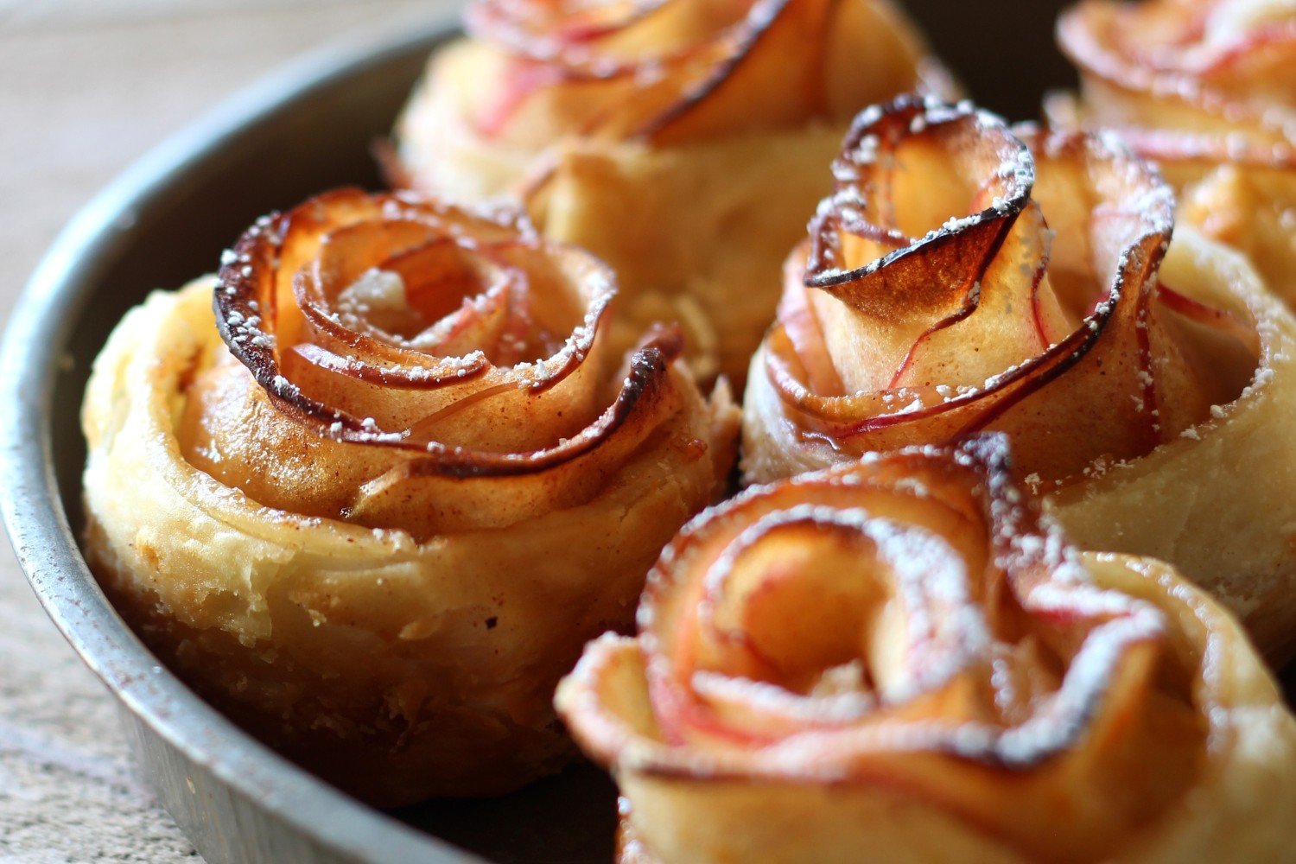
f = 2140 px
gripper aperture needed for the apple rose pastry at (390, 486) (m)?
0.073
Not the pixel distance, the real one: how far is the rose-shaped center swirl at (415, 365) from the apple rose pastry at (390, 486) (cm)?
1.5
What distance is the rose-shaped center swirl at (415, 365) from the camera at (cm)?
24.1
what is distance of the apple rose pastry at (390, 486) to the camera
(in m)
0.234
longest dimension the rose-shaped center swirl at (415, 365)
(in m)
0.052
